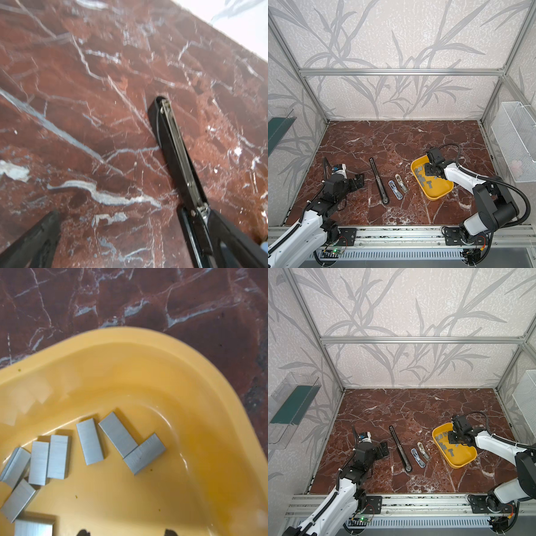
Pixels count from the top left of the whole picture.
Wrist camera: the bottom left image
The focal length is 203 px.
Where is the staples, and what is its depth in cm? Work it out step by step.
Pixel: (90, 441)
Edge pixels: (84, 420), (95, 462)
Size in the image = √((95 − 84)² + (462 − 420)²) = 43 px
True size ≈ 2.7 cm
Depth = focal length × true size ÷ size in the image = 203 × 2.7 ÷ 43 = 12.7 cm
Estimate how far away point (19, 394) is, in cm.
9.2
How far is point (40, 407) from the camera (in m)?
0.114
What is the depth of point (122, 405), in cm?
13.6
